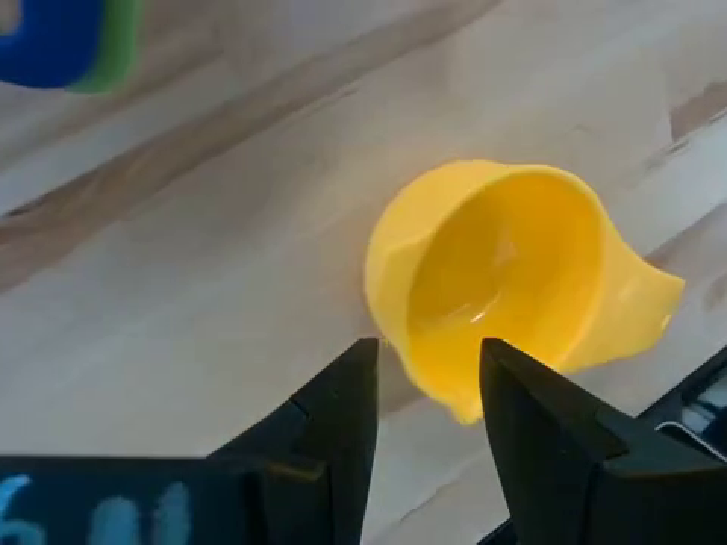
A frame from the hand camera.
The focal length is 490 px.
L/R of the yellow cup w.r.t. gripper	Right
